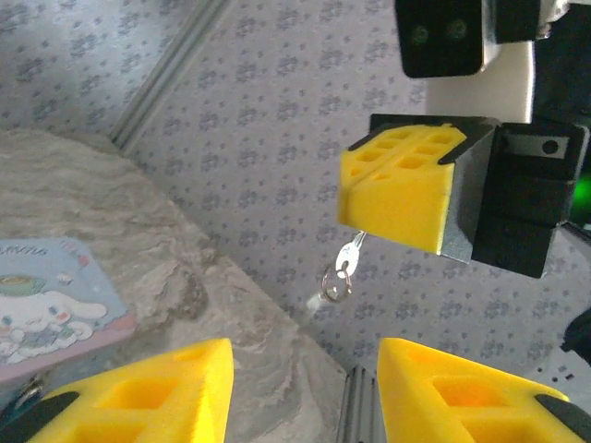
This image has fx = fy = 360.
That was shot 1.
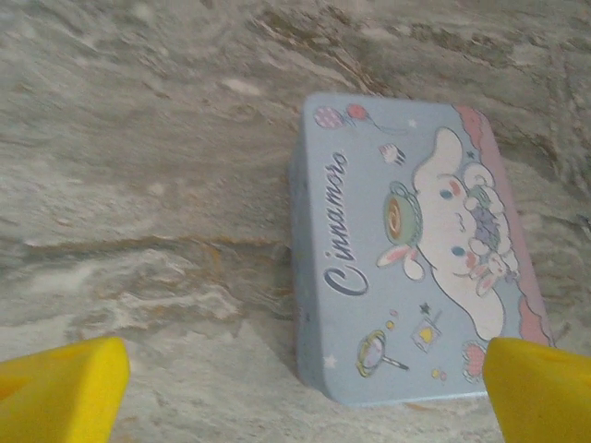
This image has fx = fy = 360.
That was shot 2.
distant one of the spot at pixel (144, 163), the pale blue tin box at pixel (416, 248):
The spot at pixel (144, 163).
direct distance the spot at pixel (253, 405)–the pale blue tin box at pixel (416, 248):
13.6cm.
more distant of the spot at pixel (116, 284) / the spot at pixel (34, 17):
The spot at pixel (34, 17).
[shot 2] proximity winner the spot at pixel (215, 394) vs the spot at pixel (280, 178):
The spot at pixel (215, 394).
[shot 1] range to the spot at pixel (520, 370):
71.4cm.
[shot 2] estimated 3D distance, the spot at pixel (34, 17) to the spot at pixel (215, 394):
32.2cm.
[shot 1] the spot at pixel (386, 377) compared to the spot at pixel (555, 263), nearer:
The spot at pixel (386, 377).
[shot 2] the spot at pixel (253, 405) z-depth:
22.0cm.
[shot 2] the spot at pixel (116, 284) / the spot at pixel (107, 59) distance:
18.4cm.
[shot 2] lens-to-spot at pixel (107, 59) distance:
28.8cm.
